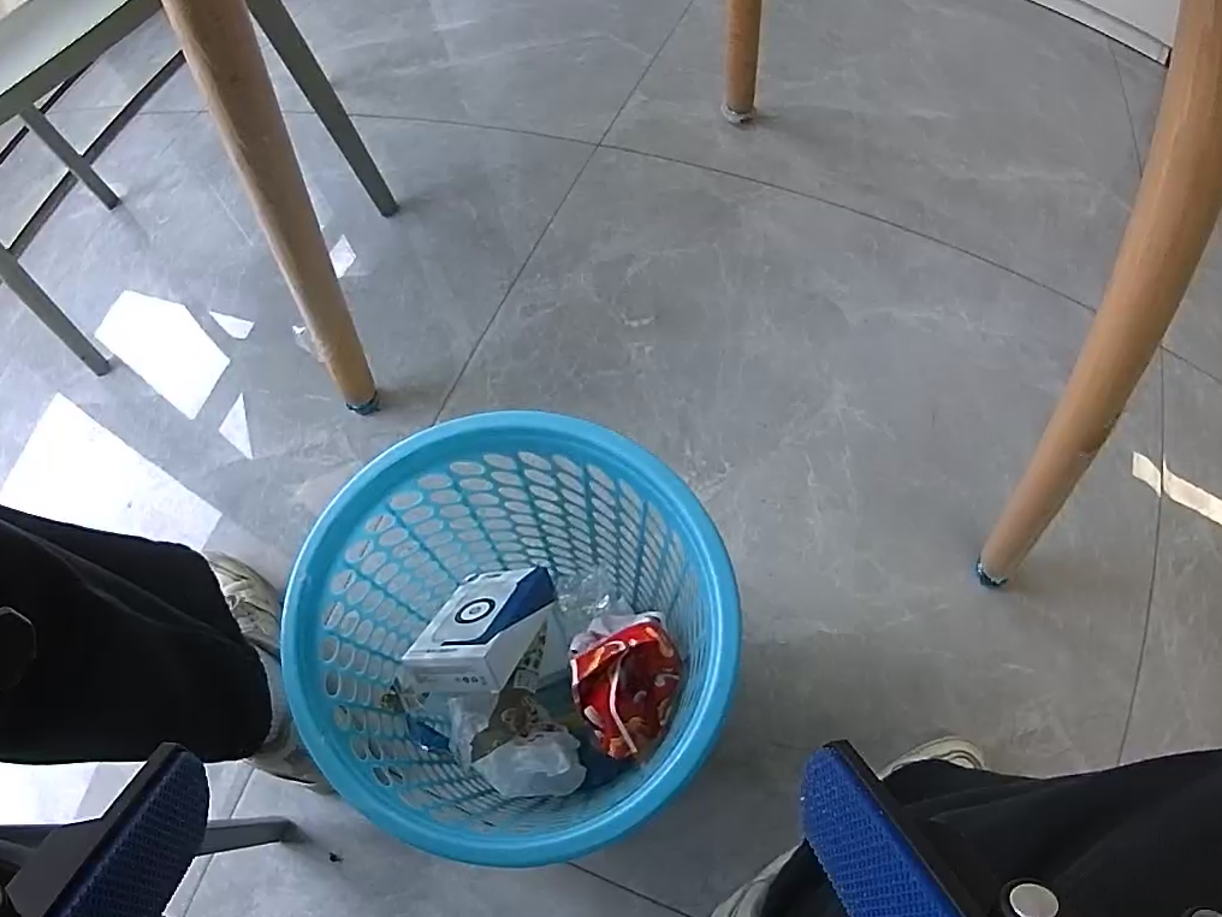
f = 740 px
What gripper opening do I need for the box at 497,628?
11.1 cm.
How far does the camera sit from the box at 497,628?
52.2 cm.
